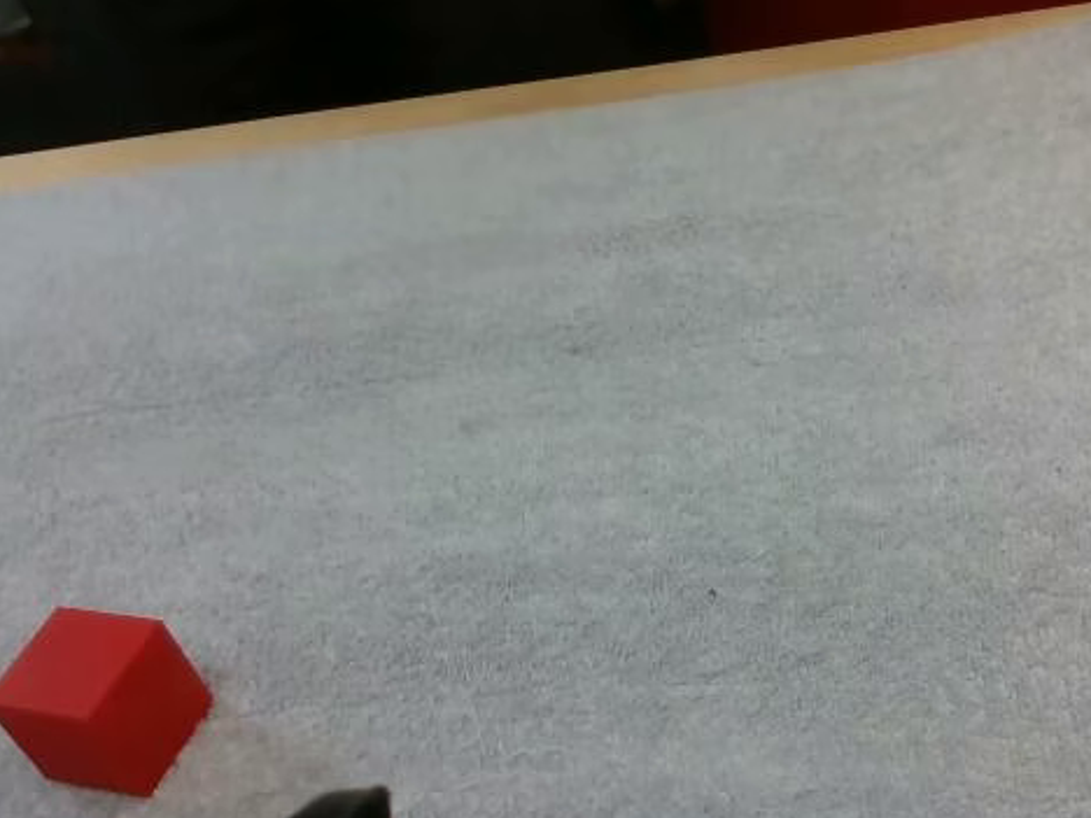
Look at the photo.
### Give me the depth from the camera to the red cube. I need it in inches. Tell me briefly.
I'd estimate 16.4 inches.

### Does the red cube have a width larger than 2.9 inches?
No.

